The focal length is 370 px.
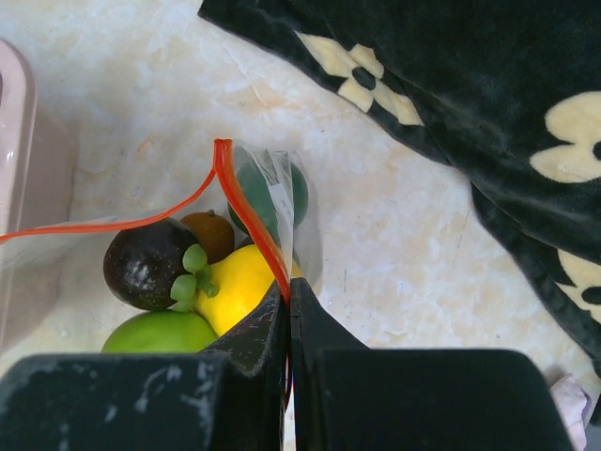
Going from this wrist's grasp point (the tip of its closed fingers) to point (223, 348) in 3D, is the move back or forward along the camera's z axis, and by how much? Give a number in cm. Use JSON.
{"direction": "back", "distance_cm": 7.1}

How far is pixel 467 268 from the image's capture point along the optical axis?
42.1 cm

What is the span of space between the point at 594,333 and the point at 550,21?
375 mm

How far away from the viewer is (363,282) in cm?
39.5

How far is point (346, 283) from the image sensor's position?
392 mm

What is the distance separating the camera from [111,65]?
1.123ft

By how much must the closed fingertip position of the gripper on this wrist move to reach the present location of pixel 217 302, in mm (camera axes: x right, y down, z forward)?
(-52, 29, 97)

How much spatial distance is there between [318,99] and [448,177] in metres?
0.169

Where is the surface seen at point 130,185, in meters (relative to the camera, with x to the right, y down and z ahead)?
(-0.161, -0.041, 0.347)

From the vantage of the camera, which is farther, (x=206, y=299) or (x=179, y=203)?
(x=179, y=203)

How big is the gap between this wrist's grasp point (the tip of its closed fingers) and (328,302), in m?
0.247

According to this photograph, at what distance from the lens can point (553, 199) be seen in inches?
12.39

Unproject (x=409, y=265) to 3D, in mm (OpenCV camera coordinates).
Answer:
(121, 41, 406)

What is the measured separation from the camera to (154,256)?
0.758 ft

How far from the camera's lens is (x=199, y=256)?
242mm

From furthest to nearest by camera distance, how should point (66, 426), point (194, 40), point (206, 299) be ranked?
point (194, 40) → point (206, 299) → point (66, 426)

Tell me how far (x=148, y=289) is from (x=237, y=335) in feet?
0.546

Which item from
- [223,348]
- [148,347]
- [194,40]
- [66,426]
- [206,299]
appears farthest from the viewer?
[194,40]

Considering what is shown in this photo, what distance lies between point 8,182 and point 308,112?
266 mm

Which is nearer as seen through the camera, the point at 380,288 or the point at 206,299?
the point at 206,299

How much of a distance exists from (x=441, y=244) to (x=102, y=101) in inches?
14.86

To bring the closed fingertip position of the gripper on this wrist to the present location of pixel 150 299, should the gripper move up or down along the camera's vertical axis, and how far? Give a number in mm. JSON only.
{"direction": "down", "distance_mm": 25}

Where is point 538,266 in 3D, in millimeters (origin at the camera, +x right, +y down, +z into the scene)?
(271, 43, 414)

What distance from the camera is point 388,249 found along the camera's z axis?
15.77 inches

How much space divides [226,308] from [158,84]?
0.777 feet

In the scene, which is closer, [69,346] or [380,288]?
[69,346]

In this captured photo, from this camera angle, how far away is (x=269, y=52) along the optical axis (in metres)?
0.369
